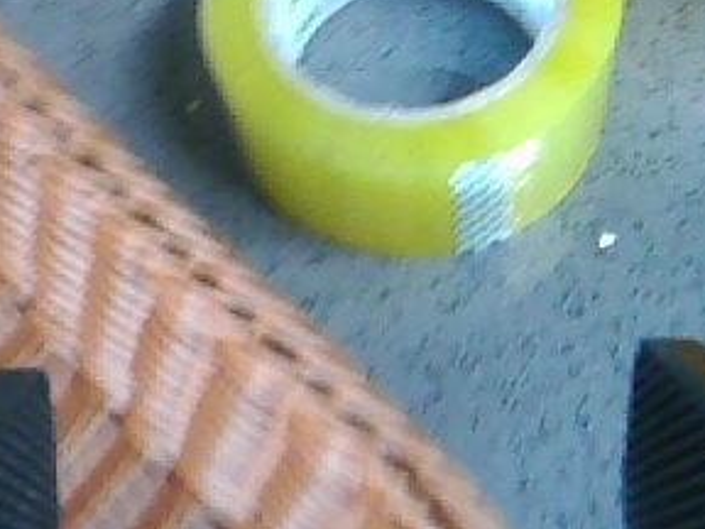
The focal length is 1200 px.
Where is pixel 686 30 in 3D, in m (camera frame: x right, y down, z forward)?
(0.099, -0.069, 0.350)

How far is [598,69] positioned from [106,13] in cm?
16.7

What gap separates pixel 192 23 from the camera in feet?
1.232

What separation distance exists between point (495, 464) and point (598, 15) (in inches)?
4.57

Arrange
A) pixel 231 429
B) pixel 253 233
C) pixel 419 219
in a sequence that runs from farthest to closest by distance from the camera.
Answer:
pixel 253 233 → pixel 419 219 → pixel 231 429

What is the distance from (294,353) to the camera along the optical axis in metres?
0.256

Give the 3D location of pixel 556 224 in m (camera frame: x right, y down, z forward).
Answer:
(0.057, -0.011, 0.332)

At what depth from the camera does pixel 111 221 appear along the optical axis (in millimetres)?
279

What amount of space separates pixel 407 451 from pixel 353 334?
0.284 ft

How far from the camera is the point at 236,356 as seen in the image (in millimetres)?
266

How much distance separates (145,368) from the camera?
0.296m

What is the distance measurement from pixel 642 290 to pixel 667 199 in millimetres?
28

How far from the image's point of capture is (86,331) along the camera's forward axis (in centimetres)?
31.0

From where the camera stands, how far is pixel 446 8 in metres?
0.367

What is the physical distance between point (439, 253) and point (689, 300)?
6.7 centimetres

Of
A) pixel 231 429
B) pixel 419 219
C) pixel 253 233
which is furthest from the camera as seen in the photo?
pixel 253 233

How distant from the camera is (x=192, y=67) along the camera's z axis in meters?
0.369

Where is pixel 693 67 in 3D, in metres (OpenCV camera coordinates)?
(0.100, -0.057, 0.345)

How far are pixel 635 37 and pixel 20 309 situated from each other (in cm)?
19.2

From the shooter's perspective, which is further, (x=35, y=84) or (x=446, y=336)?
(x=446, y=336)

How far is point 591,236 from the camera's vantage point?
329 millimetres

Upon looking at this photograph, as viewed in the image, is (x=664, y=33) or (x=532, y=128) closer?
(x=532, y=128)
